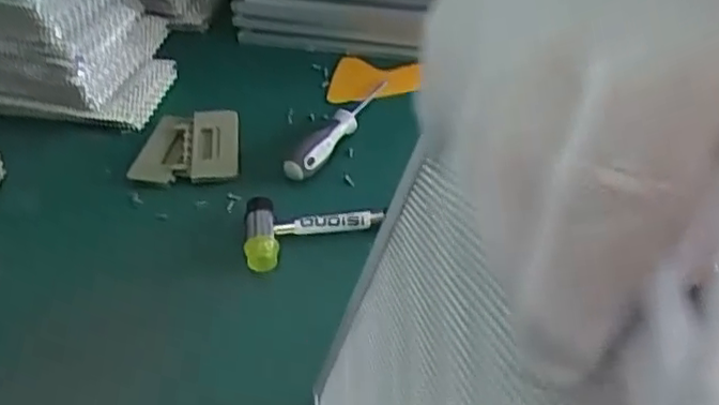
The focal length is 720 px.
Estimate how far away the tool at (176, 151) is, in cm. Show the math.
Edge pixels: (126, 174), (239, 166)
Physical span parallel to the image plane ~ 10.5 cm
Span in pixels = sqrt((239 - 126)**2 + (174 - 166)**2) = 113 px
Distance from the camera = focal length * physical span / span in pixels = 720 * 10.5 / 113 = 66.9 cm
